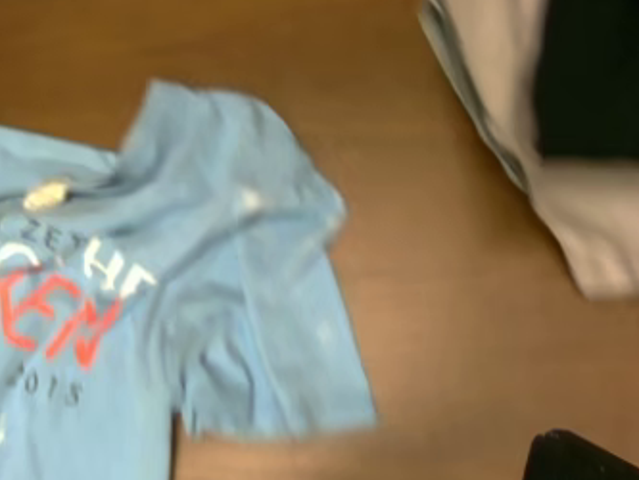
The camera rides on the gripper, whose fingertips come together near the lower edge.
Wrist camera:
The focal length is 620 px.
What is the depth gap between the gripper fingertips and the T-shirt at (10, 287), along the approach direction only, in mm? 314 millimeters
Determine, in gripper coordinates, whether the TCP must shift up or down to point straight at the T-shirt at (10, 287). Down
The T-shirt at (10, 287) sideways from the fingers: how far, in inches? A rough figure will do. Left by 6 inches
